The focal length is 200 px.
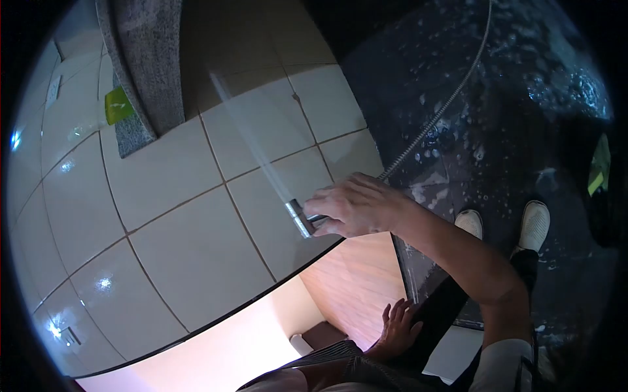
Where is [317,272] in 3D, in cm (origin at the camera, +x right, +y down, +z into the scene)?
(1.0, 68.4, 176.7)

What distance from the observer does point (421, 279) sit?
874 millimetres

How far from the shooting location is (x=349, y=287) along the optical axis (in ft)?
4.732

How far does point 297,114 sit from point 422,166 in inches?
18.03

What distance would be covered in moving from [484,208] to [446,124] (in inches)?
11.72

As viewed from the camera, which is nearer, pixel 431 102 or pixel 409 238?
pixel 409 238

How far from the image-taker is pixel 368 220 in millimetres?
233

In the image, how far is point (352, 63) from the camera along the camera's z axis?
25.42 inches

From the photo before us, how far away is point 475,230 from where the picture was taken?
0.502 meters

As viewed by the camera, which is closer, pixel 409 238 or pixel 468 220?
pixel 409 238

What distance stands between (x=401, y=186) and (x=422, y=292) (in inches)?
24.51

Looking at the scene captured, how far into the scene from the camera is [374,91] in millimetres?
639

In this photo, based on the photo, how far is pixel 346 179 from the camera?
256 millimetres

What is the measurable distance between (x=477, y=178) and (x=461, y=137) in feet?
0.458

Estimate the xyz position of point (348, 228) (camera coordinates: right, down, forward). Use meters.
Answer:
(0.039, 0.038, 0.246)

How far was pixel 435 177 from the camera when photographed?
2.001 ft

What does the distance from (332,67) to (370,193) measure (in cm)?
66.6

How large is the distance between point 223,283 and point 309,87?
67.4 cm

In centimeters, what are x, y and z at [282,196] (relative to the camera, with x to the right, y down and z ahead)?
(-4.6, -0.1, 27.4)

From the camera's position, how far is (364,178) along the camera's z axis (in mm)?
257
